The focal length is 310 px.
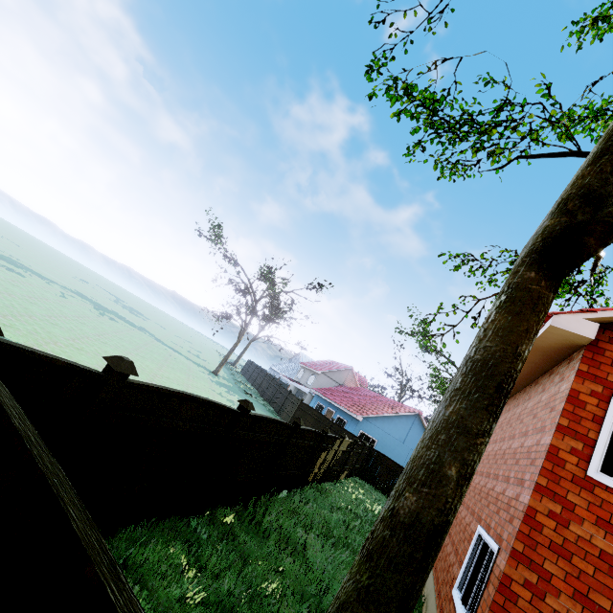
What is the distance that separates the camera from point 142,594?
13.1 ft

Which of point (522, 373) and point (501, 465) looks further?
point (522, 373)

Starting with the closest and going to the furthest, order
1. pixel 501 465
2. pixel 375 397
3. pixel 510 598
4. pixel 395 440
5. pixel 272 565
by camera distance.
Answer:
pixel 510 598 → pixel 272 565 → pixel 501 465 → pixel 395 440 → pixel 375 397

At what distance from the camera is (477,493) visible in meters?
8.19

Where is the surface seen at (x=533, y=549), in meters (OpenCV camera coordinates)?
(3.27, 3.50, 4.42)

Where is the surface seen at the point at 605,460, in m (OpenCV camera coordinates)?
(6.25, 3.21, 6.40)

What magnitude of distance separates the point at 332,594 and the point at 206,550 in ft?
9.85

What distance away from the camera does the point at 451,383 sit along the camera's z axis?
11.7 feet

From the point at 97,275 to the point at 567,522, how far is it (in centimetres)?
9298

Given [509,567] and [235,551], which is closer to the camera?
[509,567]

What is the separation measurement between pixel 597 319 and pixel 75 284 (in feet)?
135

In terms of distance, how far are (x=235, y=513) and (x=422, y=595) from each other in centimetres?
696

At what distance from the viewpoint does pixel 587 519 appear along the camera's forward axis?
14.4 feet

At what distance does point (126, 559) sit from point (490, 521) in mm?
6396

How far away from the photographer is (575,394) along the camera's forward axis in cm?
503

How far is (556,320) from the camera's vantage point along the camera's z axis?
530cm

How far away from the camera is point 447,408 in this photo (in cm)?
341

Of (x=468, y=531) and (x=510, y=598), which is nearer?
(x=510, y=598)

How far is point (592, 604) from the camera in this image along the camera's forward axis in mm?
4031

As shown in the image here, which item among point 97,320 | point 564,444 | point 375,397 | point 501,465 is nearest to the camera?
point 564,444

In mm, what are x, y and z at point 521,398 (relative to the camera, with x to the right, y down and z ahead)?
(5733, 2464, 8172)

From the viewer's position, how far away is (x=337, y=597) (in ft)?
10.8

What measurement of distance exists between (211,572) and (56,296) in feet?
70.0
